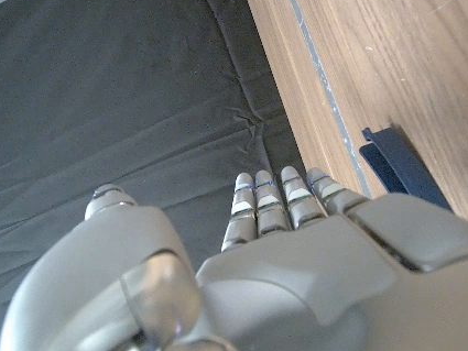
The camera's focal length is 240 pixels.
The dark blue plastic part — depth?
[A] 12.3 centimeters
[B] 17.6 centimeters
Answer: B
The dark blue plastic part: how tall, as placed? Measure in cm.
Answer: 2.3 centimeters.
